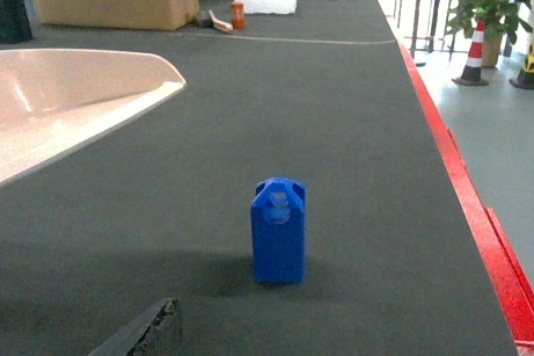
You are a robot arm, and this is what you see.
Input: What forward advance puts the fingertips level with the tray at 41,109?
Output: About 12.4 in.
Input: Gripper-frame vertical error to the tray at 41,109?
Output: Down: 2.8 in.
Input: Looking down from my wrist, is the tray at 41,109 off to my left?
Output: Yes.
